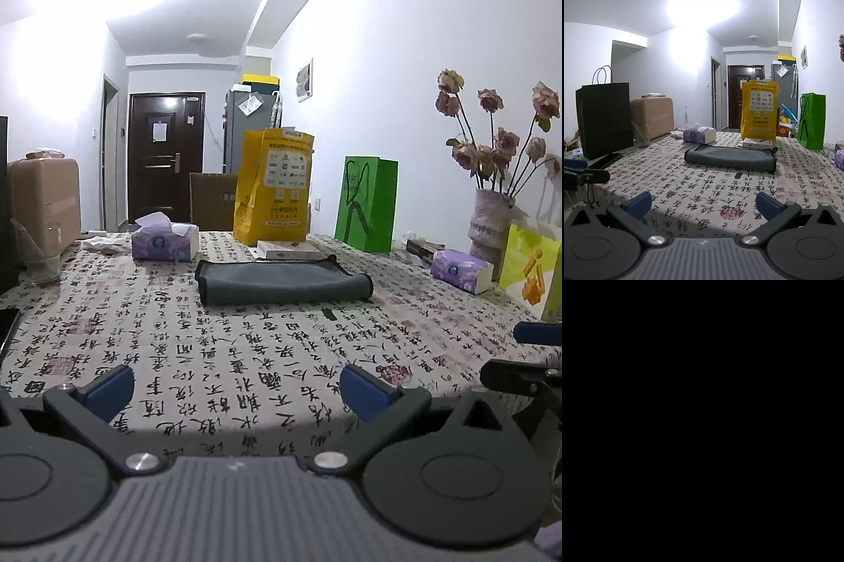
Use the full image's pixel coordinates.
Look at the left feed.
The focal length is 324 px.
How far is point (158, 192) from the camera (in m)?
4.64
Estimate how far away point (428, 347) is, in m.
0.38
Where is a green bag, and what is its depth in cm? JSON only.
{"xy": [367, 203], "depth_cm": 81.6}
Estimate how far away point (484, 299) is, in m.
0.54
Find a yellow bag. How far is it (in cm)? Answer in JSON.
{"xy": [274, 186], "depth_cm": 75.9}
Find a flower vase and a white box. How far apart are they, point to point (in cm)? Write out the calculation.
Flower vase: pixel (490, 224), depth ≈ 63.0 cm
White box: pixel (287, 249), depth ≈ 71.9 cm
Gap across the image ≈ 54.2 cm
Depth gap = 71.9 − 63.0 = 8.9 cm
Distance = √(gap across the image² + depth gap²) = √(54.2² + 8.9²) = 54.9 cm
